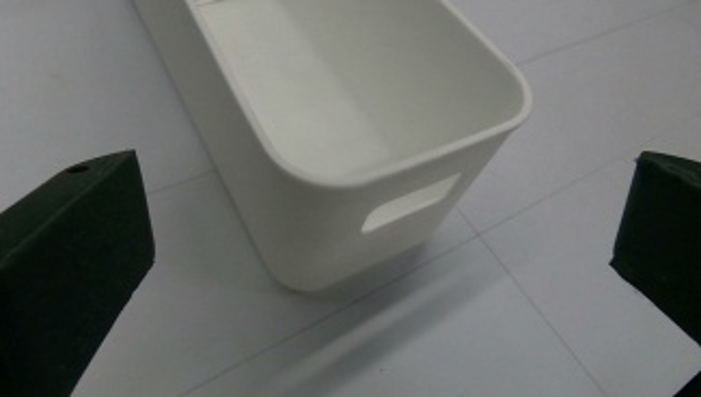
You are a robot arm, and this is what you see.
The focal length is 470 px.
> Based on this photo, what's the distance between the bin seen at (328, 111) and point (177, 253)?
11.6 cm
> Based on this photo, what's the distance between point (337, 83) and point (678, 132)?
23.3 cm
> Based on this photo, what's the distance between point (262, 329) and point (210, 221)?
5.9 cm
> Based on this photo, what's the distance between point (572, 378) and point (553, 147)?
13.9 cm
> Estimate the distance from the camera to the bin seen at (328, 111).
27.1 cm
